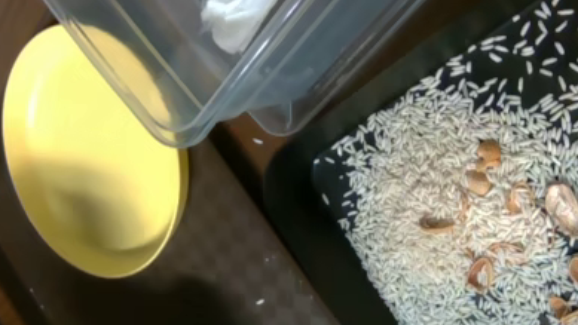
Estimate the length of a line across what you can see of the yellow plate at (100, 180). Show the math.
Actual size: about 17.6 cm
Edge pixels: (7, 87), (164, 246)
Apparent size = sqrt((164 - 7)^2 + (246 - 87)^2) = 223 px
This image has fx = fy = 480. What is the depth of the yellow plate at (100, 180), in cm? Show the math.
Depth = focal length * actual size / apparent size = 480 * 17.6 / 223 = 37.9 cm
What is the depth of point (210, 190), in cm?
32.8
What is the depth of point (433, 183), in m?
0.26
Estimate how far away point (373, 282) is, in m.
0.29
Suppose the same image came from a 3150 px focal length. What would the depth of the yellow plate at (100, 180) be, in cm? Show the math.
Depth = focal length * actual size / apparent size = 3150 * 17.6 / 223 = 248.6 cm
